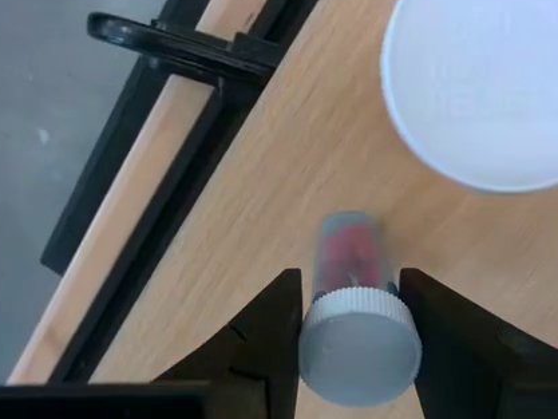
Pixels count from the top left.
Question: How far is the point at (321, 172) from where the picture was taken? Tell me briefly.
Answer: Roughly 14.4 cm from the viewpoint.

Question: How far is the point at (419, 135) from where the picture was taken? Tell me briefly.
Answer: Roughly 7.3 cm from the viewpoint.

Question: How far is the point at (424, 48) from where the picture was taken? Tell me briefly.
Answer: Roughly 7.0 cm from the viewpoint.

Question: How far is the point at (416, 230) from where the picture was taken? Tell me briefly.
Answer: Roughly 14.2 cm from the viewpoint.

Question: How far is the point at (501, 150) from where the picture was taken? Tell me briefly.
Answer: Roughly 7.2 cm from the viewpoint.

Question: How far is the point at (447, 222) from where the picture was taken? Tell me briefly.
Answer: Roughly 14.0 cm from the viewpoint.

